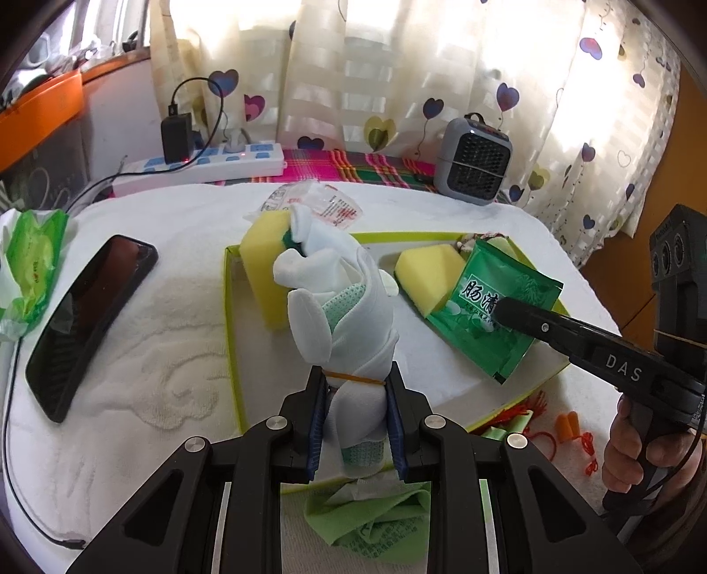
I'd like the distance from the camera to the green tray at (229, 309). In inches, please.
approximately 5.7 inches
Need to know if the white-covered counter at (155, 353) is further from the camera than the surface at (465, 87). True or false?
false
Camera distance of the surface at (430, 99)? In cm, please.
approximately 34.8 centimeters
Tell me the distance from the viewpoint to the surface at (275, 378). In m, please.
approximately 0.148 meters
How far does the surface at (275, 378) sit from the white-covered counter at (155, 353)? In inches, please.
approximately 3.3 inches
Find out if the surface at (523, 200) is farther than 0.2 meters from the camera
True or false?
true
